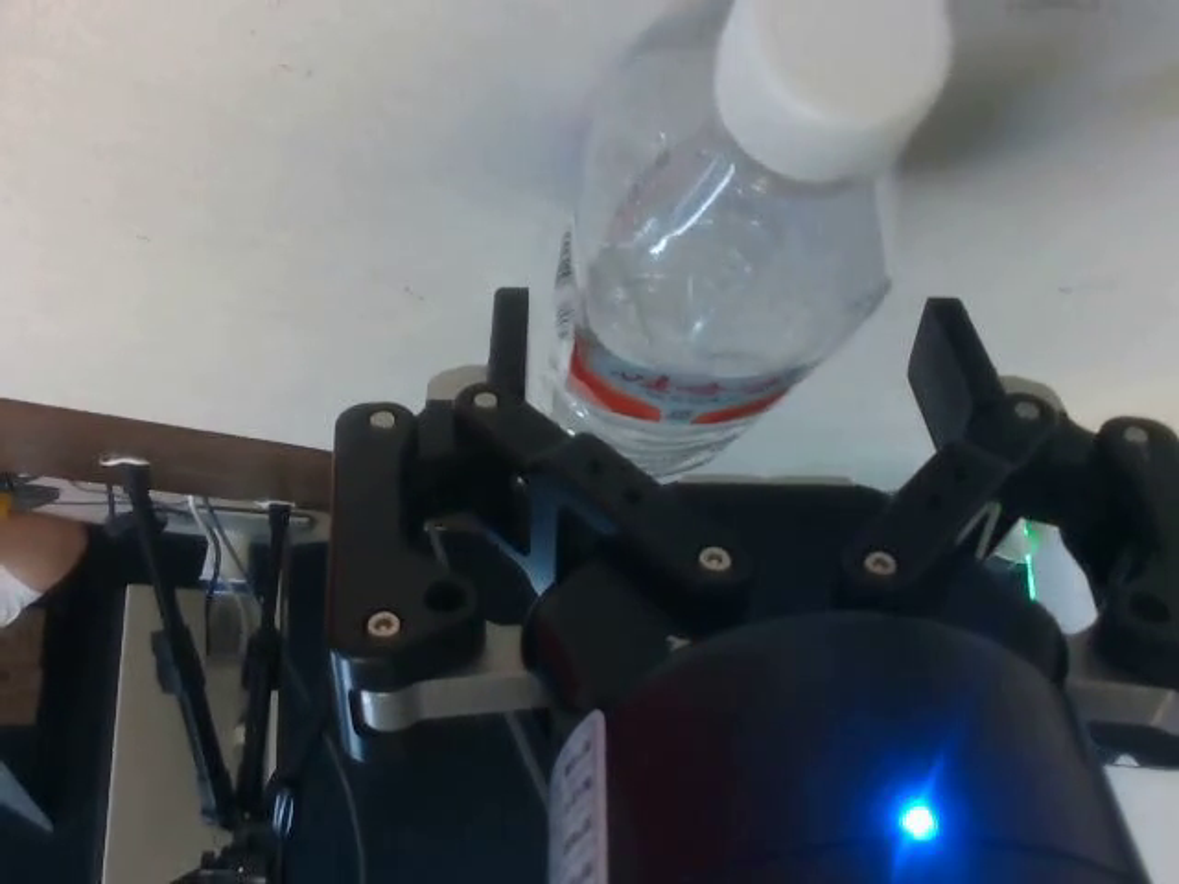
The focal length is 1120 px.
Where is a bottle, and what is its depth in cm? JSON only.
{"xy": [723, 262], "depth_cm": 19.5}
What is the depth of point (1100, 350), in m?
0.40
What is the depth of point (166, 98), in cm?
25.0
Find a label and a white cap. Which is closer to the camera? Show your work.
Label: at (623, 387), depth ≈ 23.8 cm
White cap: at (829, 83), depth ≈ 15.2 cm
Depths: 15.2 < 23.8
Closer: white cap
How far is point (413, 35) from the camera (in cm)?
22.0
